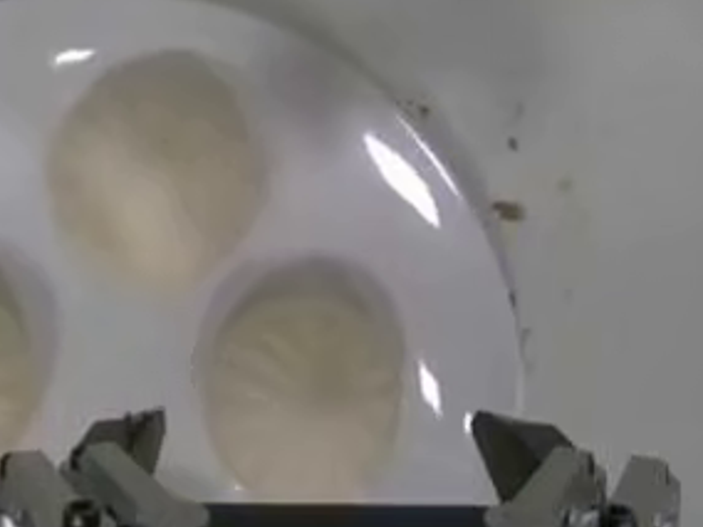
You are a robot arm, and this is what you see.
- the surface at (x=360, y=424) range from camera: 33.8cm.
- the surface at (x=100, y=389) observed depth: 30.5cm.
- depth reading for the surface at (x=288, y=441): 32.9cm.
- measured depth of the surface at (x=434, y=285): 34.3cm.
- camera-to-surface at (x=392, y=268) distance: 33.8cm.
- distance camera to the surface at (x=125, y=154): 30.1cm.
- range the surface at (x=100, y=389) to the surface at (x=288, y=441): 7.8cm.
